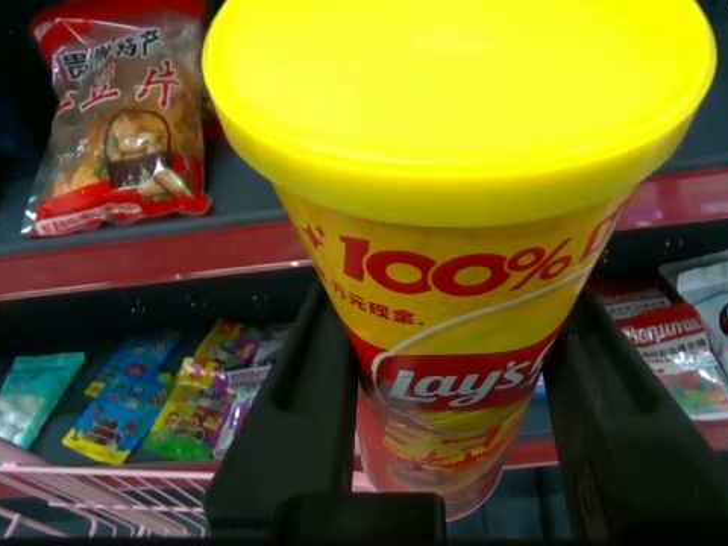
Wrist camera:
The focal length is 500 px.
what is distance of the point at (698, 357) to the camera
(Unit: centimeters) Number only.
64

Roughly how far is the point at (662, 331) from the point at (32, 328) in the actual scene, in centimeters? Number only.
110

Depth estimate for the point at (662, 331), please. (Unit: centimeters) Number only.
67

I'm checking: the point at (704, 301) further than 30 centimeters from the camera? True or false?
True

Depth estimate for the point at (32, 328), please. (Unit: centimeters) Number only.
99

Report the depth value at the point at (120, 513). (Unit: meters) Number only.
0.58

